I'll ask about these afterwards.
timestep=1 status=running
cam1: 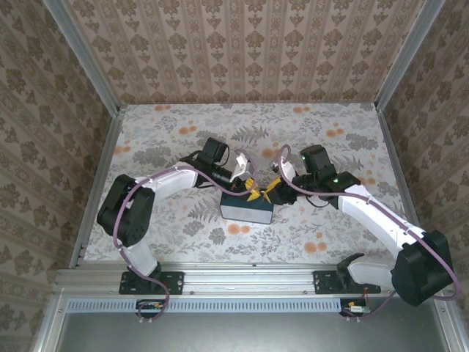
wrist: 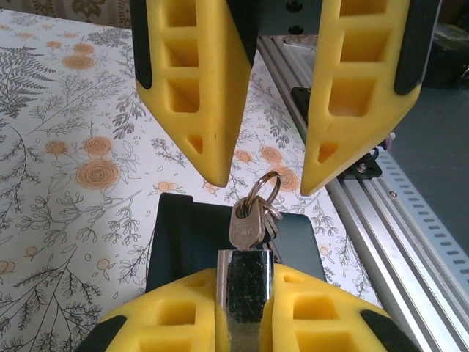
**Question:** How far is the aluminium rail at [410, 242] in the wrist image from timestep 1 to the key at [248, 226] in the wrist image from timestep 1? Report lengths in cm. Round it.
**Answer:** 31 cm

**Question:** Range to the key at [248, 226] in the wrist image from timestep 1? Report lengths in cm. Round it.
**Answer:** 9 cm

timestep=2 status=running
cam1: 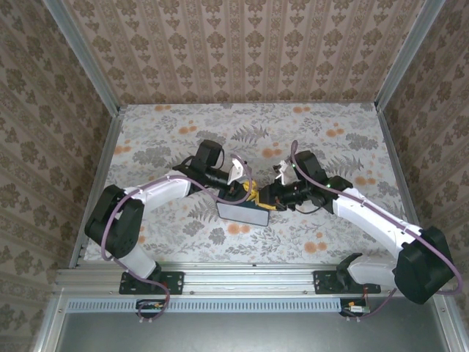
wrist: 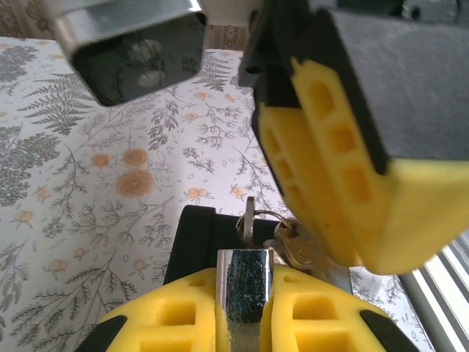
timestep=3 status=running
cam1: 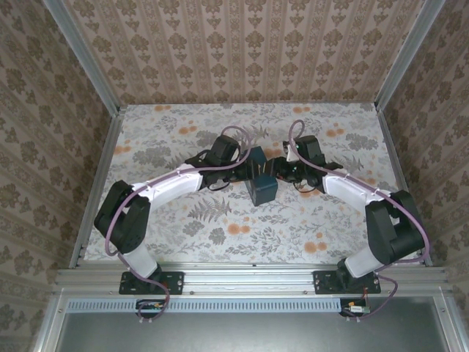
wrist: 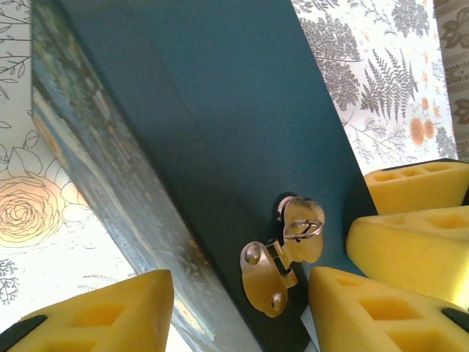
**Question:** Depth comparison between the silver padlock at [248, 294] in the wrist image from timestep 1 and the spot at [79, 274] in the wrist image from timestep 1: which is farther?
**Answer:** the spot at [79, 274] in the wrist image from timestep 1

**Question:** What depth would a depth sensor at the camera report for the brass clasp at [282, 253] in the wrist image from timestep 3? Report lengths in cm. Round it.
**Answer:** 9 cm

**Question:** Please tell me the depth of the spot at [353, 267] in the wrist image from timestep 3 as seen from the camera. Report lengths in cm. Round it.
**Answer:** 11 cm

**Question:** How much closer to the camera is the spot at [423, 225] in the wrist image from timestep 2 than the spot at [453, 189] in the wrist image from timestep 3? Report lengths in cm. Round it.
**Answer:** 6 cm

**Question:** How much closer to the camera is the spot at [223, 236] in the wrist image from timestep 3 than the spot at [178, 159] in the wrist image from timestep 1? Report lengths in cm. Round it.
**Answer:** 25 cm

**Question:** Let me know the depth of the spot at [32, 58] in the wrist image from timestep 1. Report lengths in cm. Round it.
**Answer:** 38 cm

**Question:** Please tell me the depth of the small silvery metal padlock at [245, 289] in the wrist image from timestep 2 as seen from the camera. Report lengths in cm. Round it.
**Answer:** 7 cm

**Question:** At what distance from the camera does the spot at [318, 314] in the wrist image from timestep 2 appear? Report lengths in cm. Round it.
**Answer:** 7 cm

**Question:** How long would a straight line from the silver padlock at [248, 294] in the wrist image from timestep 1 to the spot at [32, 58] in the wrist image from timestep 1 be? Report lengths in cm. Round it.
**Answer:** 46 cm

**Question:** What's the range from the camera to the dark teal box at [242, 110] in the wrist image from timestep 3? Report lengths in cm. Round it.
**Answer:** 8 cm

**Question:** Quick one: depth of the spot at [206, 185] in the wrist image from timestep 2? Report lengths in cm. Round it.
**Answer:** 32 cm

